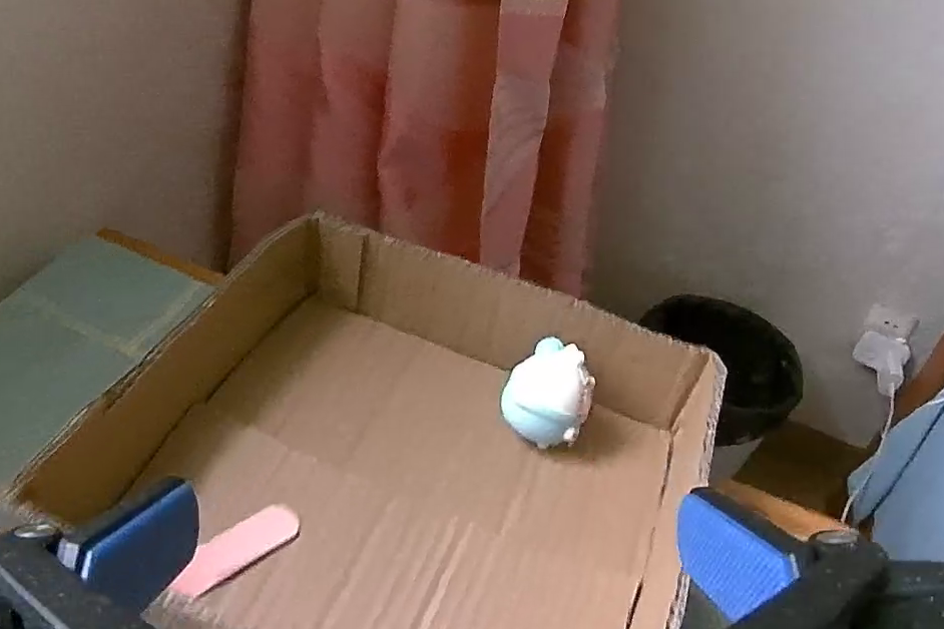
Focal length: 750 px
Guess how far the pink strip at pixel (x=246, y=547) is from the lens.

32.0 cm

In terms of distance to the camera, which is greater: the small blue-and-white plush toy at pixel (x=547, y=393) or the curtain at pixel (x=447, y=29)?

the curtain

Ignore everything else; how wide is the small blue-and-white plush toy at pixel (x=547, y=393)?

4.6 cm

